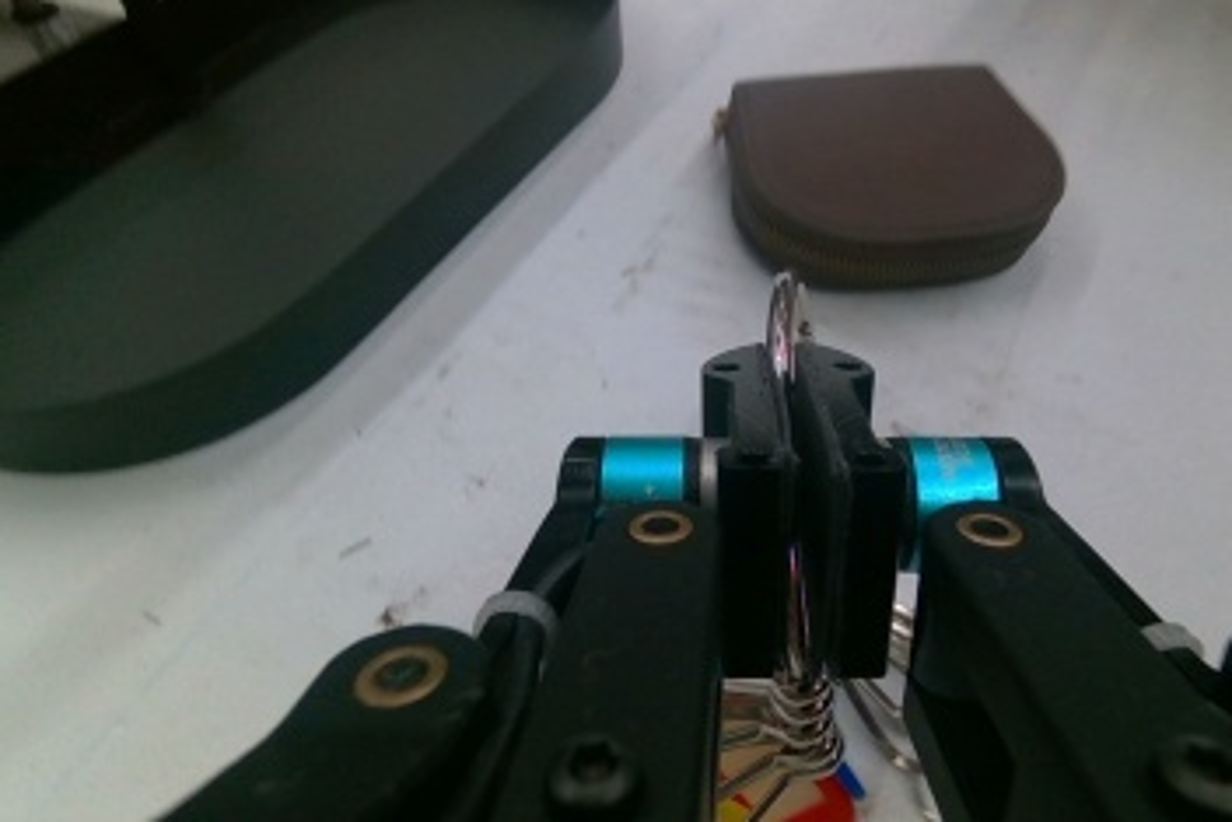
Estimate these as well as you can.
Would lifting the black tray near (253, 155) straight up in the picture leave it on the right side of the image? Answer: no
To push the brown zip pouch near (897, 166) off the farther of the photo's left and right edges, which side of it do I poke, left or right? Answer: right
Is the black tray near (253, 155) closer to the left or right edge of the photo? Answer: left
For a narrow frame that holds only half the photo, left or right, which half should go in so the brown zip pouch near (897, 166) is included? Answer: right
